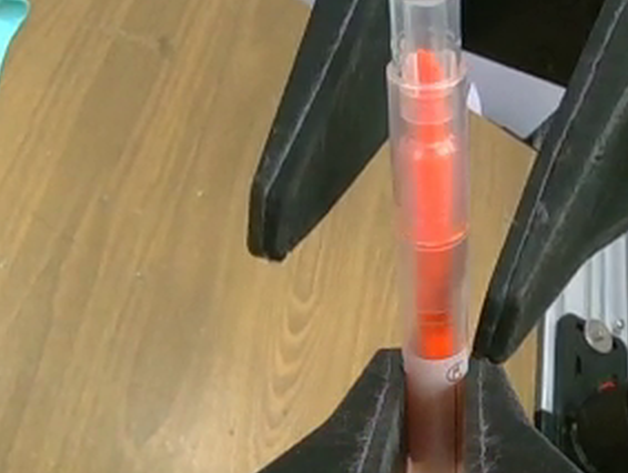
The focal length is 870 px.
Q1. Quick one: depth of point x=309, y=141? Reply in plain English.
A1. It's roughly 11.8 cm from the lens.

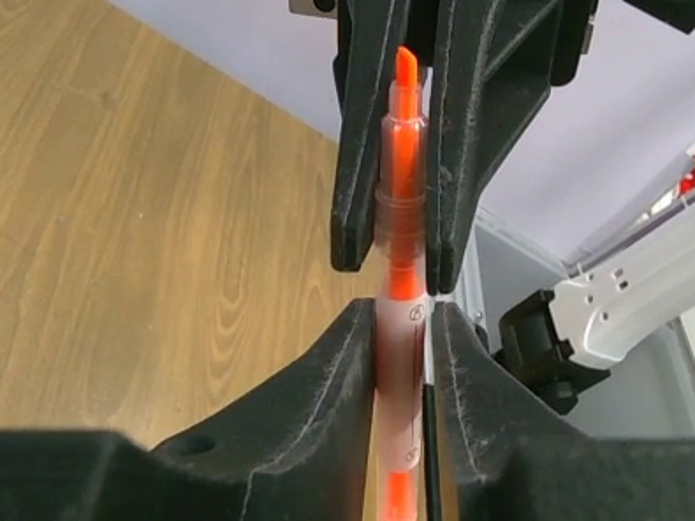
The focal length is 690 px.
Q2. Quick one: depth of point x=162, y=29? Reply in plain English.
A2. It's roughly 68.5 cm from the lens.

